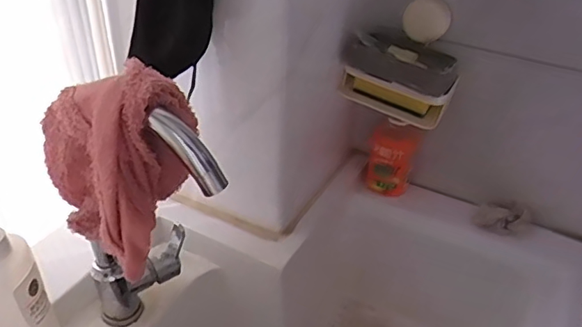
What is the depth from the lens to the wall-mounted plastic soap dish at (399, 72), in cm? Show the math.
Opposite edges: (341, 48), (449, 102)
True span across the line of sight ≈ 15.1 cm
Apparent span = √((449 − 341)² + (102 − 48)²) = 121 px
Focal length ≈ 520 px
Distance = focal length × true span ÷ apparent span = 520 × 15.1 ÷ 121 = 64.9 cm
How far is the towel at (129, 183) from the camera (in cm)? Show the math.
Opposite edges: (132, 58), (130, 281)
True span across the line of sight ≈ 18.6 cm
Apparent span = √((132 − 130)² + (281 − 58)²) = 223 px
Distance = focal length × true span ÷ apparent span = 520 × 18.6 ÷ 223 = 43.4 cm
